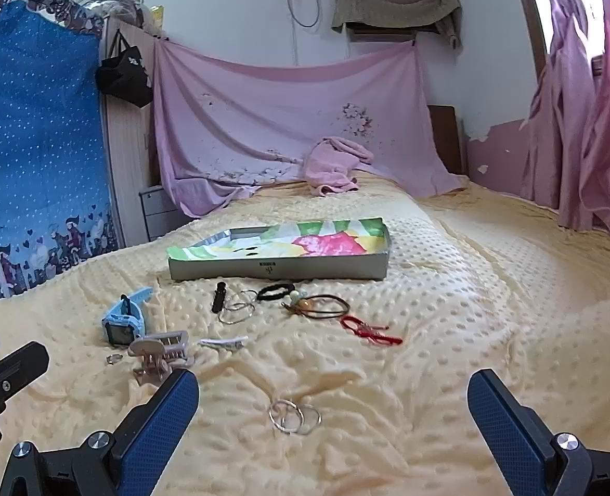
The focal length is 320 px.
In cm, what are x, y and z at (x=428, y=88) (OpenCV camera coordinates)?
(77.5, -105.9, 179.0)

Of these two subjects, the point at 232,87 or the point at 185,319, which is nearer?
the point at 185,319

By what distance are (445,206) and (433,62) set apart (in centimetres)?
120.4

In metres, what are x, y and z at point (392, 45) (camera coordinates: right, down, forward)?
(0.534, -1.345, 1.738)

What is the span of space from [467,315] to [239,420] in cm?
25.7

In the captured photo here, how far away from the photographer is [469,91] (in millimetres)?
1605

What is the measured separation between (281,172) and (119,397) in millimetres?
1492

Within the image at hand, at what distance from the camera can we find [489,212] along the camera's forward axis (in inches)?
41.09

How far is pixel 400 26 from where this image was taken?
159.8cm

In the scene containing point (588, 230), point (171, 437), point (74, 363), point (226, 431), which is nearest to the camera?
point (171, 437)

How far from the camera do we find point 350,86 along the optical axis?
1.82m

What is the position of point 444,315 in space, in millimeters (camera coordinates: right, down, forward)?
(151, 72, 318)

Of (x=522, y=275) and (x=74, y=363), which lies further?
(x=522, y=275)

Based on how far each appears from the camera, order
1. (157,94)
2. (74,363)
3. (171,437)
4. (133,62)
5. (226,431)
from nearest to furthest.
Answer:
1. (171,437)
2. (226,431)
3. (74,363)
4. (133,62)
5. (157,94)

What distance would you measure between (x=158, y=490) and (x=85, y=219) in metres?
1.30

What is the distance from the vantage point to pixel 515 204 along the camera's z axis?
1.04 metres

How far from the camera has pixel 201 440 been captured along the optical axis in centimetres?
17.9

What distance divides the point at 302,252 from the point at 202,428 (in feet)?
1.42

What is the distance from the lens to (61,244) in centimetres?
94.8

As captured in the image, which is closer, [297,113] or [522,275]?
[522,275]

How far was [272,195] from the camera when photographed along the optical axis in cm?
151.1

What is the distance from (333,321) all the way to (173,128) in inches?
70.14

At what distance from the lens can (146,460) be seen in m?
0.06
